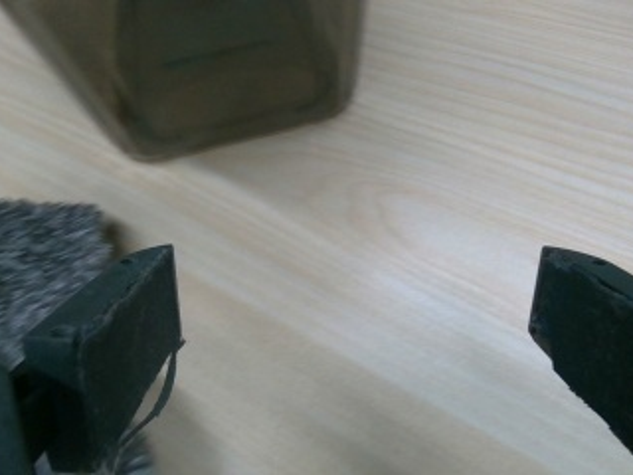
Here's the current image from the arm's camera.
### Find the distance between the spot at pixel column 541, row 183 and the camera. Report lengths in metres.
0.186

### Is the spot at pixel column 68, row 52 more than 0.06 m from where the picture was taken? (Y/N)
Y

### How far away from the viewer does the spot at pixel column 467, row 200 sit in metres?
0.184

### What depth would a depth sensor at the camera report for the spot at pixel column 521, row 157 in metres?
0.195

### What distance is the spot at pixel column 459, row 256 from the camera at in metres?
0.170

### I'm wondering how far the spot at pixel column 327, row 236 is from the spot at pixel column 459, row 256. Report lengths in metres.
0.053

